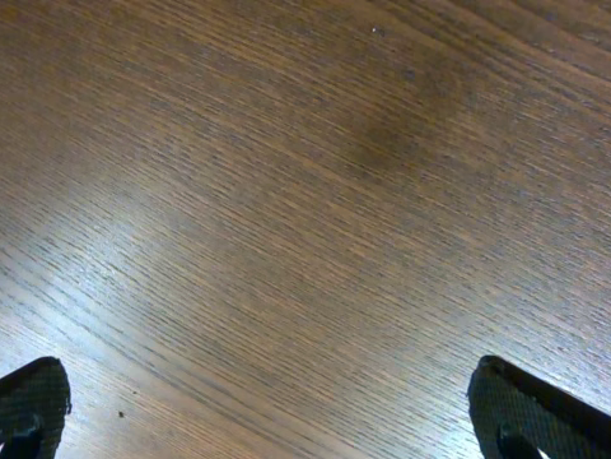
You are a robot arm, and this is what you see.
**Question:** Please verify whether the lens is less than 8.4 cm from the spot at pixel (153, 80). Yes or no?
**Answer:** no

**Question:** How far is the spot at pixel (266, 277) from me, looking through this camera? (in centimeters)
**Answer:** 15.0 cm

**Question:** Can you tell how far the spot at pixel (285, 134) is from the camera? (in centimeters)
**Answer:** 13.0 cm

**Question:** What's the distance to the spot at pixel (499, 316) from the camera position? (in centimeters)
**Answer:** 13.8 cm

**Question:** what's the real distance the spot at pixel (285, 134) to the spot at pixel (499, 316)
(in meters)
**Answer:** 0.091 m

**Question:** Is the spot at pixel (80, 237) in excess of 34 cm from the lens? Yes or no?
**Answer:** no

